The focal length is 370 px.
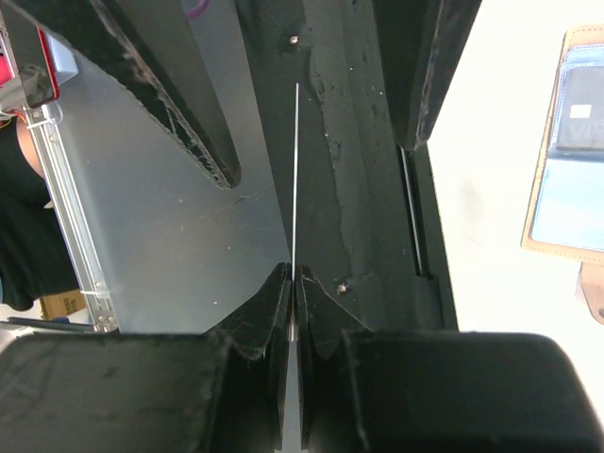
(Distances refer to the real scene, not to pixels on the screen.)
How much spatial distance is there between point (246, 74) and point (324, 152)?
11.5 cm

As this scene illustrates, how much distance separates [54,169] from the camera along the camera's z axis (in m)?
0.592

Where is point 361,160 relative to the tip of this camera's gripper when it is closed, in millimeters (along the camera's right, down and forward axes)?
(59, -77, 190)

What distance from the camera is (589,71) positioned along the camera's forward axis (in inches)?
9.57

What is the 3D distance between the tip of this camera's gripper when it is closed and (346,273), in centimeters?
23.5

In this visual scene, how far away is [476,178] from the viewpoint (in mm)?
296

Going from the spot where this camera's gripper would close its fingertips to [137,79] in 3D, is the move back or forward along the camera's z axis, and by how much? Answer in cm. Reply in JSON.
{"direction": "back", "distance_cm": 8.8}

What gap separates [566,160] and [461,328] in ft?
0.536

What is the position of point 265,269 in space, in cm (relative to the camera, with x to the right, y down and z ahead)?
(-4.0, 5.1, 42.9)

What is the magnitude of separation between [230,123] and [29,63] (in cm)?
30.7

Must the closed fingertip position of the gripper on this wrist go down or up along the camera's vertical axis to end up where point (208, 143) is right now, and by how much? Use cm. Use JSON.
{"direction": "up", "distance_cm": 3.6}

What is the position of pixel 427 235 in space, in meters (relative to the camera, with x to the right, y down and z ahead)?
(0.113, 0.009, 0.331)

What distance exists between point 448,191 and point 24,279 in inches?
37.90

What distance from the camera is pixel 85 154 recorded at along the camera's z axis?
1.784ft

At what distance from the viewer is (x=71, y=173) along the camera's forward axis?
22.64 inches

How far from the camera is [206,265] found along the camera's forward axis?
475 mm

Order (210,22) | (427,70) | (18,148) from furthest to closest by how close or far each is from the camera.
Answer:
(18,148) → (210,22) → (427,70)

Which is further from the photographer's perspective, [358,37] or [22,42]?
[22,42]

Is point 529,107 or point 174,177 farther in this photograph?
point 174,177

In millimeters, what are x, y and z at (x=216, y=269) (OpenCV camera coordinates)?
(-105, 56, 468)

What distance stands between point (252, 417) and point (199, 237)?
436 mm

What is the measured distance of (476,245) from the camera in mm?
309

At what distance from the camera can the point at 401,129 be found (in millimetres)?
93

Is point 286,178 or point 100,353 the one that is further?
point 286,178

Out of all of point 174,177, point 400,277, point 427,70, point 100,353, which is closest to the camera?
point 100,353

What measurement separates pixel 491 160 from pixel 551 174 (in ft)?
0.137

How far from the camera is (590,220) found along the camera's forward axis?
0.852 ft
